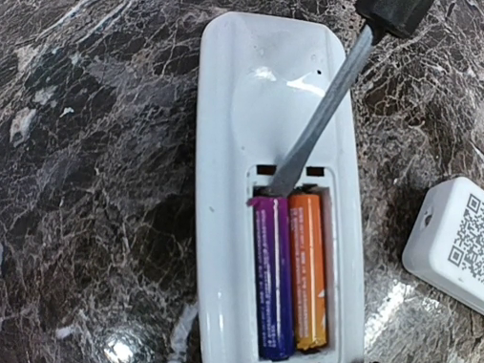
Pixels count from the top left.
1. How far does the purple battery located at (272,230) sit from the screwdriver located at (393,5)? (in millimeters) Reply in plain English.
Straight-line distance, the screwdriver located at (393,5) to the purple battery located at (272,230): 62 mm.
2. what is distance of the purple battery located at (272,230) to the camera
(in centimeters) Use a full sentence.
The z-distance from the camera to the purple battery located at (272,230) is 8.4 cm.
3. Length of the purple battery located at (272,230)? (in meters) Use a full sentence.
The estimate for the length of the purple battery located at (272,230) is 0.042 m.
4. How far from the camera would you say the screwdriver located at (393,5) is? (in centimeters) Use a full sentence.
Looking through the camera, the screwdriver located at (393,5) is about 5.9 cm away.
